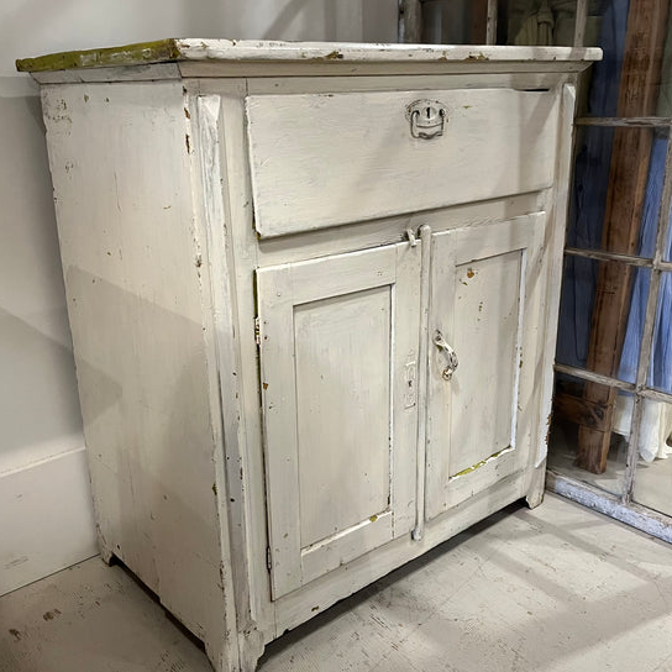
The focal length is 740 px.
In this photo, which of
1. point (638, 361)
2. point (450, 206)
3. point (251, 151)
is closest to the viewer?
point (251, 151)

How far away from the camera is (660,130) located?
1521 millimetres

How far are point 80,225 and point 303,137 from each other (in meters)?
0.47

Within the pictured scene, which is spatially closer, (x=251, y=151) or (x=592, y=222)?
(x=251, y=151)

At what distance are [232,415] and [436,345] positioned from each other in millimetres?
444

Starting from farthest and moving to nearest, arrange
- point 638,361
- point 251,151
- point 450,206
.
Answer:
point 638,361
point 450,206
point 251,151

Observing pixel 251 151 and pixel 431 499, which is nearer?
pixel 251 151

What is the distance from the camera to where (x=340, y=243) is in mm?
1170

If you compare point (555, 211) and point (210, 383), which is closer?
point (210, 383)

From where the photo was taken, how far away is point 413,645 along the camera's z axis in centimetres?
135

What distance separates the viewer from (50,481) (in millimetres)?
1507

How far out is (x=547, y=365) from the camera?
1649mm

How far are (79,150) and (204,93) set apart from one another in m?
0.38

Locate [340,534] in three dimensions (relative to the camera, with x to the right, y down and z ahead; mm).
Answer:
(8, 356, 1320)

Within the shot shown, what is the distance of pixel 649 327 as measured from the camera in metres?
1.59

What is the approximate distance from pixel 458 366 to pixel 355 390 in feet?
0.88

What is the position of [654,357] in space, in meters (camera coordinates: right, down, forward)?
(0.69, 0.05, 1.62)

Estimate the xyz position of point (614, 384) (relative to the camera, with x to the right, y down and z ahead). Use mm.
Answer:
(630, 111, 1679)

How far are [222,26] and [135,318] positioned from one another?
729 millimetres

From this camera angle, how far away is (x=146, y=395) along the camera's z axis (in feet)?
4.14

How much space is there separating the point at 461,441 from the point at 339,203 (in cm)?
61

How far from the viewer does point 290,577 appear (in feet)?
4.12

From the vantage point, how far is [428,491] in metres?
1.45
